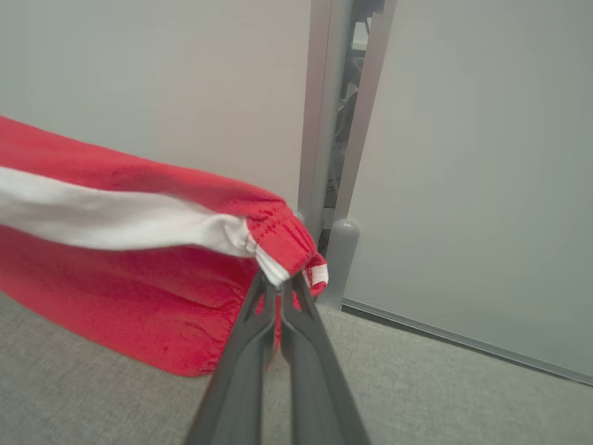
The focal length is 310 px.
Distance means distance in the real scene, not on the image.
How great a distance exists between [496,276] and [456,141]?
0.18 m

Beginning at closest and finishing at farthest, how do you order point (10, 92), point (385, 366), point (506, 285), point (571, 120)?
point (385, 366) < point (571, 120) < point (506, 285) < point (10, 92)

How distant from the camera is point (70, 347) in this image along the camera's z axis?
136mm

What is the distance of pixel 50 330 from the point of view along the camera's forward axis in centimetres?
14.4

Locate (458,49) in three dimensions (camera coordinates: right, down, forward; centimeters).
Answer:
(14.2, -15.2, 28.7)

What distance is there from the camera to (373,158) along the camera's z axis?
36.2 cm

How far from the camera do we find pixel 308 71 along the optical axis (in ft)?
1.10

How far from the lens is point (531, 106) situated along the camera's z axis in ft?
0.94

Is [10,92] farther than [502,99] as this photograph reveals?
Yes

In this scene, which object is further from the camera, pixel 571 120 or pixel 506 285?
pixel 506 285

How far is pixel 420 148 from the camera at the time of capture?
0.34m

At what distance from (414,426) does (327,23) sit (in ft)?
1.09

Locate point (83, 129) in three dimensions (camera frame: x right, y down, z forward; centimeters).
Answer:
(-35.4, -15.5, 48.9)

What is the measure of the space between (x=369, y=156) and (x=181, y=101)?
0.25 meters

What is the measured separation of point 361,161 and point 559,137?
17.9 cm

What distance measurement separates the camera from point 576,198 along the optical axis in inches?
12.10

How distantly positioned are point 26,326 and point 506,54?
39.8cm

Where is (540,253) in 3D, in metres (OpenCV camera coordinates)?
(0.266, 0.034, 0.344)

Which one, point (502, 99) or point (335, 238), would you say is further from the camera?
point (335, 238)

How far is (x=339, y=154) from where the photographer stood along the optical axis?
0.37m

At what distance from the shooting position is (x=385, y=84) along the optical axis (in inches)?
12.67

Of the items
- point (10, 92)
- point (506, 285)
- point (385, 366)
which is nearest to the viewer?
point (385, 366)

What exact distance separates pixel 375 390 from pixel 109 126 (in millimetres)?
521
